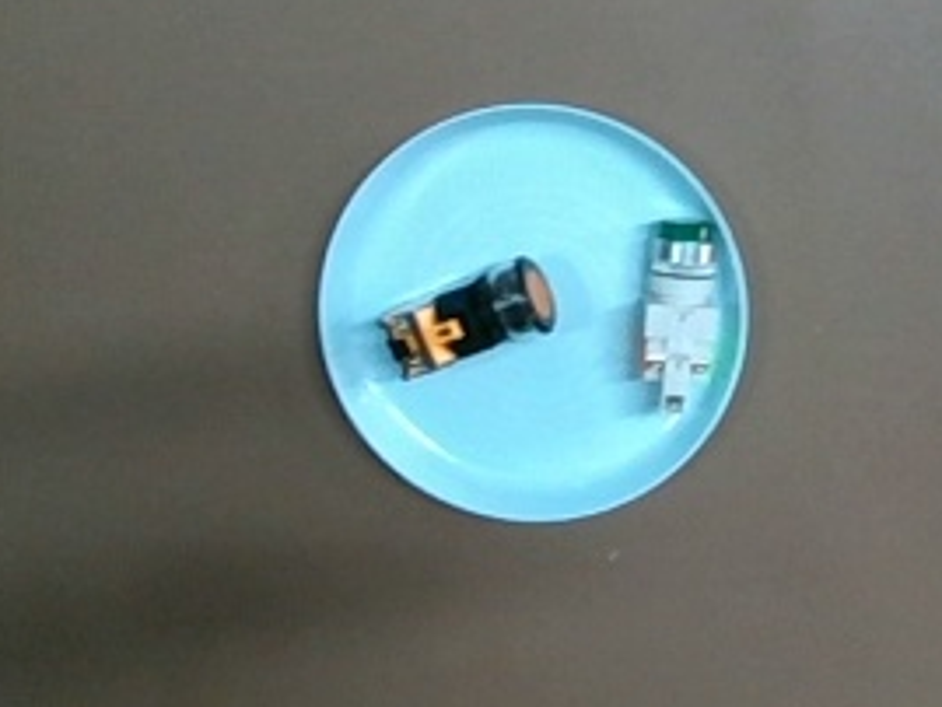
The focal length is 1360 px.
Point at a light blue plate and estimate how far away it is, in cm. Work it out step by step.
Location: (534, 432)
Edges: (320, 313), (747, 313)
Span in the image = 747 − 320 = 427 px
True span ≈ 18.6 cm
Depth = focal length × true span / span in the image = 1360 × 18.6 / 427 = 59.2 cm
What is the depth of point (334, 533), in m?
0.62
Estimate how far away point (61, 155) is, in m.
0.59
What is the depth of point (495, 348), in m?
0.60
